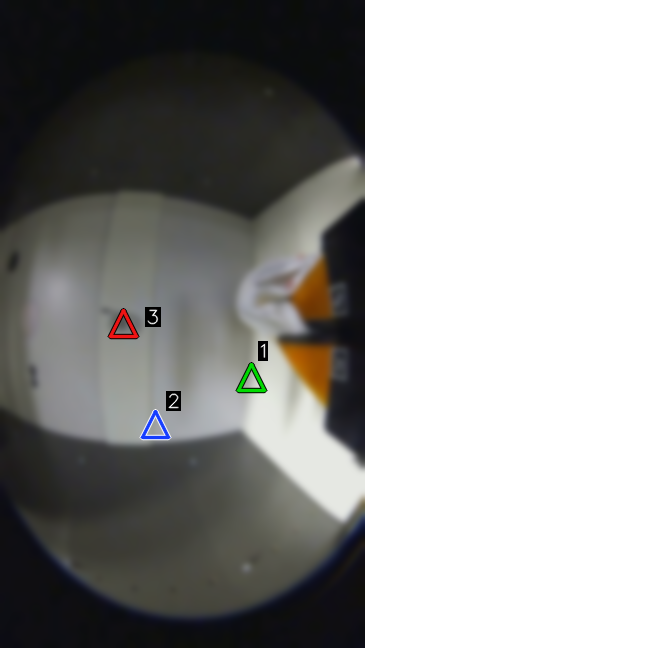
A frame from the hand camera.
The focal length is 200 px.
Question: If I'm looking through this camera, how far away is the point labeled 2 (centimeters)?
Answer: 23.9

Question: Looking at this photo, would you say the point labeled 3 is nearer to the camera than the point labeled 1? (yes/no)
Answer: Yes.

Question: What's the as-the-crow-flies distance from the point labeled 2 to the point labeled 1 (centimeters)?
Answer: 17.2

